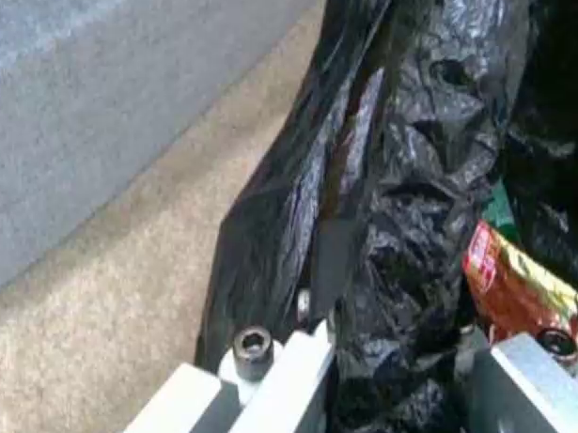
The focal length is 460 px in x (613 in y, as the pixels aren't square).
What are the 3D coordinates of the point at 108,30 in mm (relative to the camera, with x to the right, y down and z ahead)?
(-136, -106, 359)

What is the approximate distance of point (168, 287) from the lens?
45.2cm

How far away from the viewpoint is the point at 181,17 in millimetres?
416

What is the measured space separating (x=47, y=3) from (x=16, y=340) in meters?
0.217

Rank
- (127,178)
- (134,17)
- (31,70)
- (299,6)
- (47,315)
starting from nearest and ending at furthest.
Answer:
(31,70)
(134,17)
(47,315)
(127,178)
(299,6)

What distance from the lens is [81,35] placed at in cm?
34.2

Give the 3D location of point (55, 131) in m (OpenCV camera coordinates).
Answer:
(-0.180, -0.050, 0.374)

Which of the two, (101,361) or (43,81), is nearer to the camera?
(43,81)

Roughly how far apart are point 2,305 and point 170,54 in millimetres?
220

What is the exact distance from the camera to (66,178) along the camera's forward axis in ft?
1.354

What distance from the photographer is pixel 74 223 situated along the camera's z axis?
0.454m

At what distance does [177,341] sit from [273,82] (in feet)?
0.904

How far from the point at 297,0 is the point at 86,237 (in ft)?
1.073

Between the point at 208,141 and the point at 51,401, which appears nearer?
the point at 51,401

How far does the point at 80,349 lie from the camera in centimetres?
41.8

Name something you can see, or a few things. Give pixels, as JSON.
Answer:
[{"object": "yellow-and-dark wrapper", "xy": [539, 299]}]

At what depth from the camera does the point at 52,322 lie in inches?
16.72

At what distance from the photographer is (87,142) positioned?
0.408 metres
